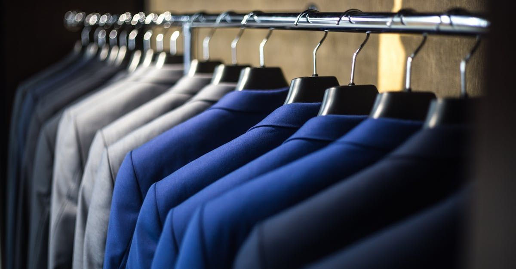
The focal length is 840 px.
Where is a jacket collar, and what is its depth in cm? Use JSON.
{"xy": [252, 100], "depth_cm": 194.9}
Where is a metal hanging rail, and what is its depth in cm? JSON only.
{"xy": [319, 22], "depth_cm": 176.7}
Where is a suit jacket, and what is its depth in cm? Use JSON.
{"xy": [248, 172], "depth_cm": 156.1}
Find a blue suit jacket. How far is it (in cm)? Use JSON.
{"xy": [210, 173], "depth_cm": 170.5}
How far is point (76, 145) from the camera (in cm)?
229.9
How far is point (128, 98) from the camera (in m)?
2.423
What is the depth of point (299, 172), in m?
1.450
